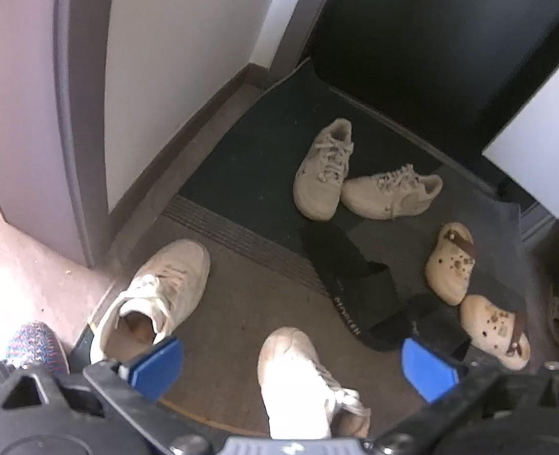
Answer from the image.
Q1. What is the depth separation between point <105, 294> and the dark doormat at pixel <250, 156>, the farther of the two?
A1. About 26.8 centimeters

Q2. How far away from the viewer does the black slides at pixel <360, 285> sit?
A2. About 65.0 centimeters

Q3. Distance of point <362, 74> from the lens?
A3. About 109.8 centimeters

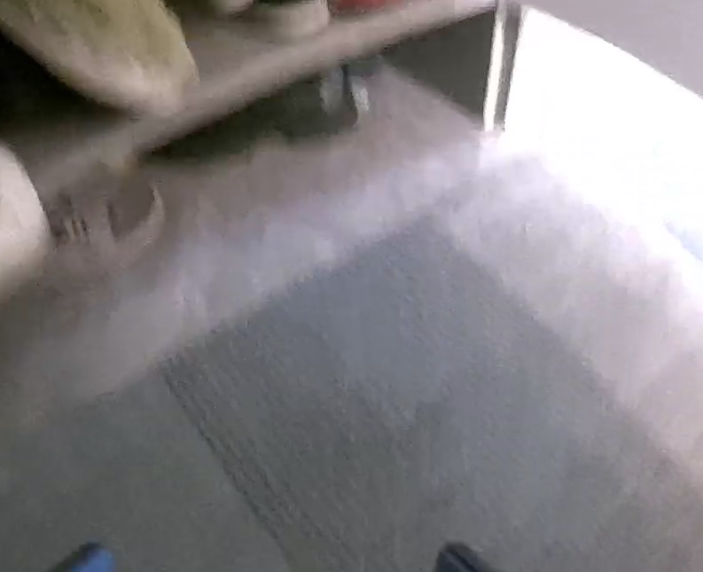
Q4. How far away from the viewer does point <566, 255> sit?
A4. About 64.0 centimeters

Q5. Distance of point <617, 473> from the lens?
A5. About 48.4 centimeters

